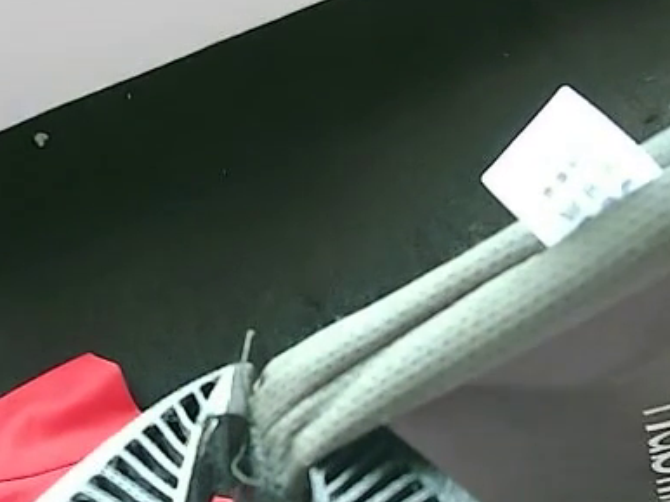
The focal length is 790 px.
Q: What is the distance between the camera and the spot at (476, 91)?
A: Approx. 0.573 meters
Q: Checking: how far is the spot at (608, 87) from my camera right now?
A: Approx. 0.573 meters
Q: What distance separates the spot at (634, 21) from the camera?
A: Approx. 0.579 meters
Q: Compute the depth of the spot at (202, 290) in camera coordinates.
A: Approx. 0.508 meters
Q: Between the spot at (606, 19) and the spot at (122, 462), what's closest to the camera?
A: The spot at (122, 462)
